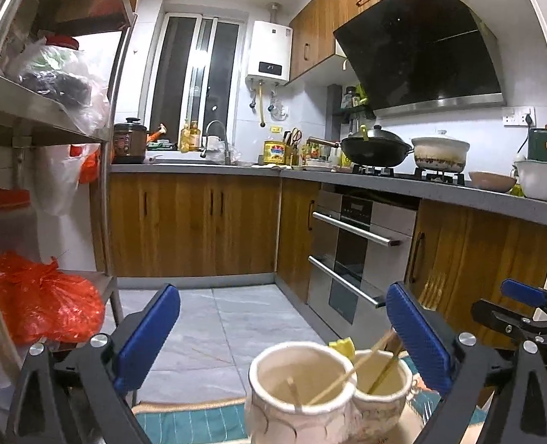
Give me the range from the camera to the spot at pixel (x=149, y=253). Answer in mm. 1429 mm.
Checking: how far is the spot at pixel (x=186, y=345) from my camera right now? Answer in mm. 1046 mm.
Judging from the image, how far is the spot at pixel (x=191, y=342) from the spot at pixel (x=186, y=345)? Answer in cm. 3.1 cm.
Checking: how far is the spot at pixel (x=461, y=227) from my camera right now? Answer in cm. 50.5 cm.
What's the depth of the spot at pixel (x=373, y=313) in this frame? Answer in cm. 81.4 cm.
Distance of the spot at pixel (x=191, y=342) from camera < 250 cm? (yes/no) Yes.
